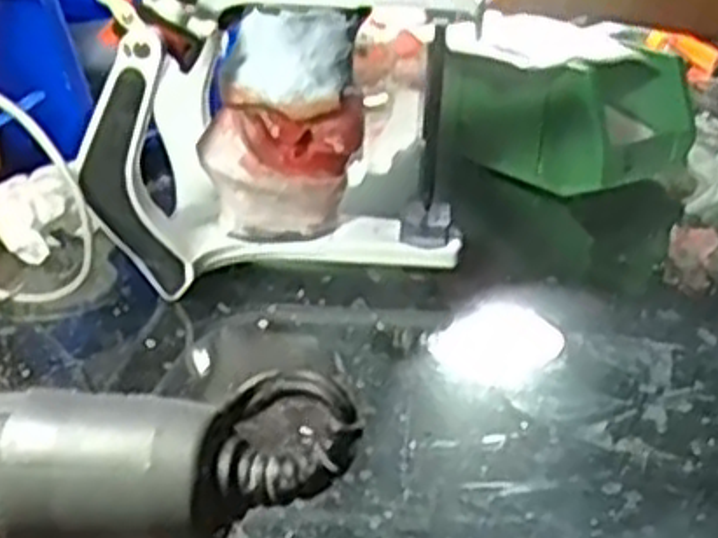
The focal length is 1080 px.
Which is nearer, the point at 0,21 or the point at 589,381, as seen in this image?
the point at 589,381

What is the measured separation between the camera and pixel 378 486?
40.0 cm

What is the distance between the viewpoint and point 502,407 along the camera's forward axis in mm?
457

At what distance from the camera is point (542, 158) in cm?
73.3

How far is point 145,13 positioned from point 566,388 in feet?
0.809

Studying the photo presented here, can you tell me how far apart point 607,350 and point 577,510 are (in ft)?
0.427

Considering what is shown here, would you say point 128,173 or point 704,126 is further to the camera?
point 704,126

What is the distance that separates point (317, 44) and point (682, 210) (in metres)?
0.301

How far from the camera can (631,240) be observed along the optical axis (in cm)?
71.3

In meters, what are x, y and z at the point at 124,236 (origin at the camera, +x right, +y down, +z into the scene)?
(-0.109, -0.015, 0.508)

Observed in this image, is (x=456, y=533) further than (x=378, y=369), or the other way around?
(x=378, y=369)

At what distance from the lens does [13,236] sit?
0.566 meters

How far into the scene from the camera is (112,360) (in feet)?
1.581

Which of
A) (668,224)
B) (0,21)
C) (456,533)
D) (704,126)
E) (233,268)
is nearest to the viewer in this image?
(456,533)

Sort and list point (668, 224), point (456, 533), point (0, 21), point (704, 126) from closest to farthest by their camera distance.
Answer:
point (456, 533)
point (0, 21)
point (668, 224)
point (704, 126)

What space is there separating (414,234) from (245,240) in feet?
0.292

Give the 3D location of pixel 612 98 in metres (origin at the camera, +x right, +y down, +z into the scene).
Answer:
(0.179, -0.121, 0.762)

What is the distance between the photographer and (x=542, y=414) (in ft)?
1.477

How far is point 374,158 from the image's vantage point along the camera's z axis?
3.551 feet

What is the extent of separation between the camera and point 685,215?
70.7cm

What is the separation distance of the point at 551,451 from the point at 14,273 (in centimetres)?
30.3

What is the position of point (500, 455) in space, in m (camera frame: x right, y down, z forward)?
(0.055, 0.072, 0.422)

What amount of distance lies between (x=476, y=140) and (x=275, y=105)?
29.1 cm
